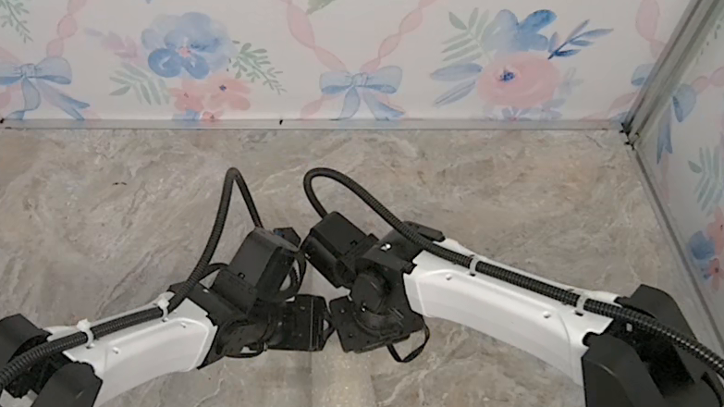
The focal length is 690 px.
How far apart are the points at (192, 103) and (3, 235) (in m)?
0.39
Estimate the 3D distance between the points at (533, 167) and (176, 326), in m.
0.79
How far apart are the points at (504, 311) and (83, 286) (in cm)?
65.5
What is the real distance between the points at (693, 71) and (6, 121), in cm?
116.8
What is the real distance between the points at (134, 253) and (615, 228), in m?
0.75
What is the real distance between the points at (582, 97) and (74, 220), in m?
0.90
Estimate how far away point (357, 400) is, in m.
0.85
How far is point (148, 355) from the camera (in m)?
0.57
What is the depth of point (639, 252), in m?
1.06
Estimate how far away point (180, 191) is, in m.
1.13
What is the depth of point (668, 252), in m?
1.06
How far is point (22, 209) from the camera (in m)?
1.10
